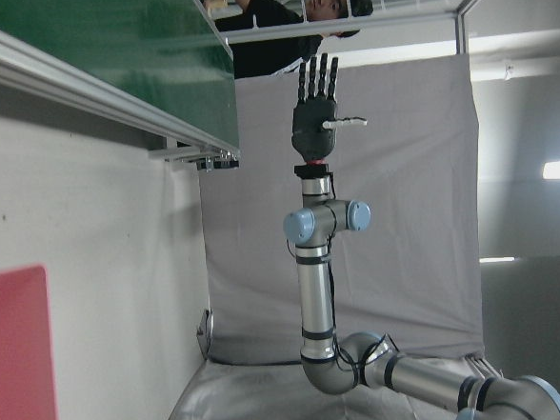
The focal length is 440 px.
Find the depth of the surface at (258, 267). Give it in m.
1.514
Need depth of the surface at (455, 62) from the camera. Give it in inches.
56.2
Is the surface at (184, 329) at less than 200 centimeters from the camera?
Yes
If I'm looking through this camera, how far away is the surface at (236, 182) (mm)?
1496
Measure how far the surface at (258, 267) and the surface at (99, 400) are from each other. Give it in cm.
79.6
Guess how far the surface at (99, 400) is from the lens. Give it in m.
0.768
